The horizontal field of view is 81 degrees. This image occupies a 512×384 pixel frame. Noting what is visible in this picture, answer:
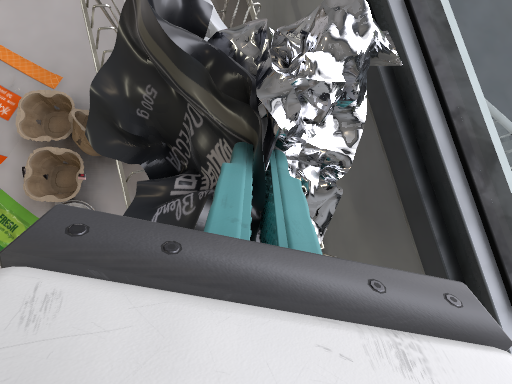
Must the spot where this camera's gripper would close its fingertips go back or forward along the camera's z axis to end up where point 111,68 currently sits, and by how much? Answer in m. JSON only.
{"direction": "forward", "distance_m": 0.029}

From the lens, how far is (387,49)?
0.585 ft

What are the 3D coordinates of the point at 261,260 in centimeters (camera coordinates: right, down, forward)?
(0.1, 1.6, 7.1)

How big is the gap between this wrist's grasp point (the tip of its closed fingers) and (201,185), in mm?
61

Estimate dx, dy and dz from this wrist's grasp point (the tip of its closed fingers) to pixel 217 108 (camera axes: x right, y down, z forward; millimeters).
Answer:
(-24, -34, -1)

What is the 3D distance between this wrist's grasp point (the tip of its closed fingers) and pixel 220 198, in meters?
0.075

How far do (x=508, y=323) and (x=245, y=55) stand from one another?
1.124 ft

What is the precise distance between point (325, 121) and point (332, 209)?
2.64 inches

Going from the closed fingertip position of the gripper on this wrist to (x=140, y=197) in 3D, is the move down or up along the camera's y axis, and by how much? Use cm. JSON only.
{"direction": "down", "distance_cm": 2.1}

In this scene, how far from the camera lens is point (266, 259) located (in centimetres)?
7.2

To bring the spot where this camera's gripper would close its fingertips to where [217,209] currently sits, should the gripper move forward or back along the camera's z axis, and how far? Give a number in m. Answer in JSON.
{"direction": "back", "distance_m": 0.079}

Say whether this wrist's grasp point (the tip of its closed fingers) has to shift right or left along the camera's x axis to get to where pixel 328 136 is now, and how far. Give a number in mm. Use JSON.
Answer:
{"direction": "right", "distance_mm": 49}

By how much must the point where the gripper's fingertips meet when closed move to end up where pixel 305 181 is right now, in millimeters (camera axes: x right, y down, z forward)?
(36, 10, 34)

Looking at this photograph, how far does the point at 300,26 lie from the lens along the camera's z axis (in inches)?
6.54

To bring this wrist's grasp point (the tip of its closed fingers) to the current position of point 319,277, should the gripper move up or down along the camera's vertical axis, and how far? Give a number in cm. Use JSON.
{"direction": "down", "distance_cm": 3.8}

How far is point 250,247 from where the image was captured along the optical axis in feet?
0.245

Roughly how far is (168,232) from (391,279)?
5.8 cm

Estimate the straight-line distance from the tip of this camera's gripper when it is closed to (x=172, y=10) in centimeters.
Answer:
11.2

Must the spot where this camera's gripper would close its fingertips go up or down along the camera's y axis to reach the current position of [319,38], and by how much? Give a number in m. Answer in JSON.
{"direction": "up", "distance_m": 0.060}

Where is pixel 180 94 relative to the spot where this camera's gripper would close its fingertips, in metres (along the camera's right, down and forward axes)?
(-0.051, -0.048, 0.014)
